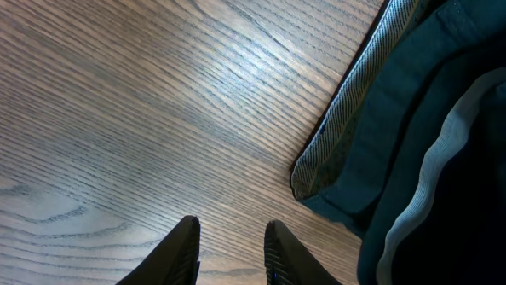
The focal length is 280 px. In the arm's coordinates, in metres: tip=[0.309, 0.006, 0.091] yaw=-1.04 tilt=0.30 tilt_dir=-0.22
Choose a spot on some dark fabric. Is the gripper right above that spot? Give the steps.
Dark fabric: pixel (467, 20)
Spot straight below the gripper: (202, 147)
Error right in the image ≈ 0.188 m
Error up in the image ≈ 0.088 m
Image right, in the arm's axes = (cos(yaw), sin(yaw)) = (cos(-1.04), sin(-1.04)) = (0.506, -0.862)
Image up, in the arm's axes = (-sin(yaw), cos(yaw)) = (0.862, 0.506)
Move = error right × image right + error up × image up = 0.188 × (0.506, -0.862) + 0.088 × (0.862, 0.506) = (0.171, -0.118) m
New position = tip + move = (0.309, 0.006) + (0.171, -0.118) = (0.480, -0.112) m
Length of the move = √(0.171² + (-0.118)²) = 0.208 m
Lined up (within 0.02 m)? 0.208 ≥ 0.02, so no
